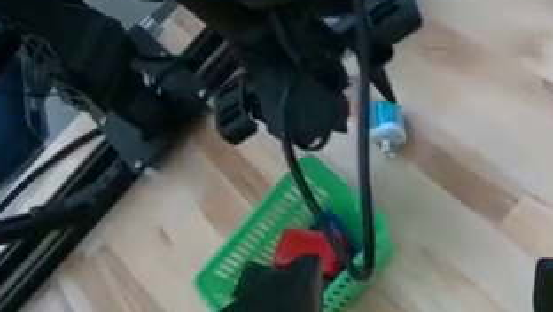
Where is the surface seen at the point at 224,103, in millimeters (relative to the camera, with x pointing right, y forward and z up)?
(-39, 468, 41)

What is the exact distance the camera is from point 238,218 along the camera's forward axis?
58.8cm

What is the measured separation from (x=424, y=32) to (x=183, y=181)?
0.30 meters

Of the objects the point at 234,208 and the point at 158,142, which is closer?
the point at 234,208

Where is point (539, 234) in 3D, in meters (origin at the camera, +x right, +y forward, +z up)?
(0.202, 0.415, -0.061)

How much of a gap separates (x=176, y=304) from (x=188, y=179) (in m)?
0.14

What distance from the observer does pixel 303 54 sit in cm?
37.6

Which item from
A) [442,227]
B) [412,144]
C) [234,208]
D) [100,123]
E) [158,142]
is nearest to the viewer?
[442,227]

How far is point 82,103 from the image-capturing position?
2.077 feet

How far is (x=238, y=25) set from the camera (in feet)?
1.23

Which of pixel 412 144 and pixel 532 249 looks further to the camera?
pixel 412 144

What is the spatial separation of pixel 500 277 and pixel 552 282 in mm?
360

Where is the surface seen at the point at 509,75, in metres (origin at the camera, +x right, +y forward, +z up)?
(0.208, 0.491, 0.073)

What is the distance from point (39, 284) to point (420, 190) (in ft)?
1.51

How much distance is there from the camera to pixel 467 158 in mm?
479

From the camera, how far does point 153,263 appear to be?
0.62m

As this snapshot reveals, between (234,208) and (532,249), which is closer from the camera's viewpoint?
(532,249)

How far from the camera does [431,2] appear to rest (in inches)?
22.83

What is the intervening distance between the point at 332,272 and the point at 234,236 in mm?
92

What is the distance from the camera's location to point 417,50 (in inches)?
22.14

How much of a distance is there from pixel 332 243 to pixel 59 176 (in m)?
0.43

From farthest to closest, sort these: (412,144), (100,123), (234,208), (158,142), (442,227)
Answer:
1. (100,123)
2. (158,142)
3. (234,208)
4. (412,144)
5. (442,227)

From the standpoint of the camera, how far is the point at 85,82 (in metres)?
0.59
